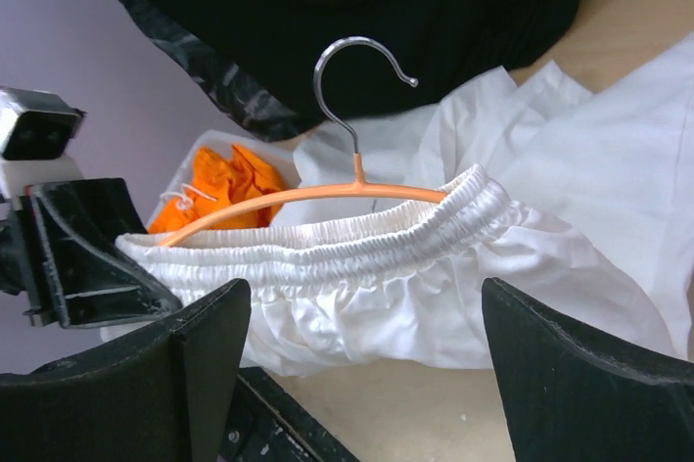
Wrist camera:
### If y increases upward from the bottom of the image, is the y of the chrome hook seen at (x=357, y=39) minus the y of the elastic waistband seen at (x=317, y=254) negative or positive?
positive

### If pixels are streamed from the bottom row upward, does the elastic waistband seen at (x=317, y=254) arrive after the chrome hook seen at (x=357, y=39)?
no

